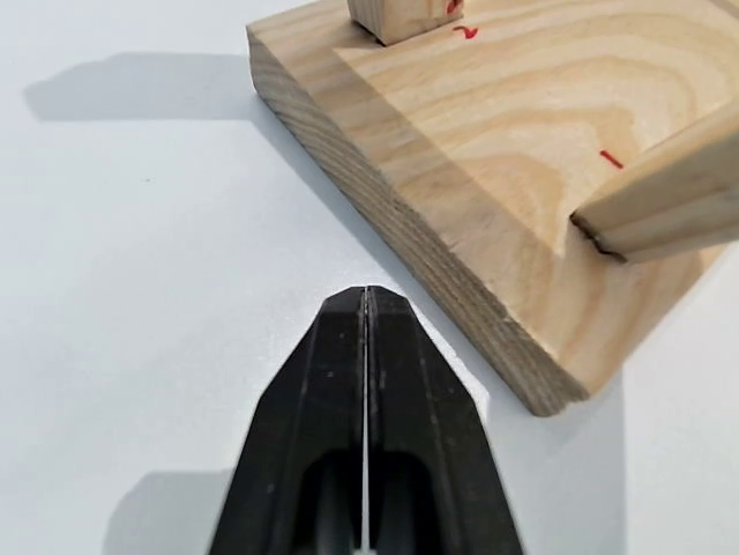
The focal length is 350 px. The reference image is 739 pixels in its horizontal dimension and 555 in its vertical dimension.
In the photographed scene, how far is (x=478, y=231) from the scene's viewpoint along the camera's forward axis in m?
0.10

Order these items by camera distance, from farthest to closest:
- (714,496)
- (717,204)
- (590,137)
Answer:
1. (590,137)
2. (714,496)
3. (717,204)

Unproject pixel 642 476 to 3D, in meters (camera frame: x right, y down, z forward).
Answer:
(0.073, 0.050, 0.093)

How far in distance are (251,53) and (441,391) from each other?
150mm

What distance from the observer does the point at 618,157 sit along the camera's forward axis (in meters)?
0.11

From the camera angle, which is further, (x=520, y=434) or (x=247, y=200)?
(x=247, y=200)

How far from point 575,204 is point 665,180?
3.1 centimetres

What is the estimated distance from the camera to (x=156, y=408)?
0.305 ft

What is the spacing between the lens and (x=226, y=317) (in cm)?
10.5

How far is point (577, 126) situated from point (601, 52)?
0.152ft

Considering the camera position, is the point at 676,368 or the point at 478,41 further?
the point at 478,41

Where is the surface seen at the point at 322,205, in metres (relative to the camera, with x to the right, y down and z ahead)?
(-0.017, -0.030, 0.129)

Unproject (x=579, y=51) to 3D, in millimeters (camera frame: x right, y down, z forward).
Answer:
(82, -91, 134)

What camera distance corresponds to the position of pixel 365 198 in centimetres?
12.0

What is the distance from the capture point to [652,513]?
0.294 feet

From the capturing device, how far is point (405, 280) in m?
0.12

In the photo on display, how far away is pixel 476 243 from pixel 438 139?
40 millimetres

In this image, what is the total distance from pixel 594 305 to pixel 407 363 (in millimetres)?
57

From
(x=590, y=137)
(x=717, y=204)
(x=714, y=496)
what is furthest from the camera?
(x=590, y=137)

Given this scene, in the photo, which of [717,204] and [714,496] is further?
[714,496]

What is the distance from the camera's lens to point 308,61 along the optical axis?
0.13m

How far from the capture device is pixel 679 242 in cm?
7.8
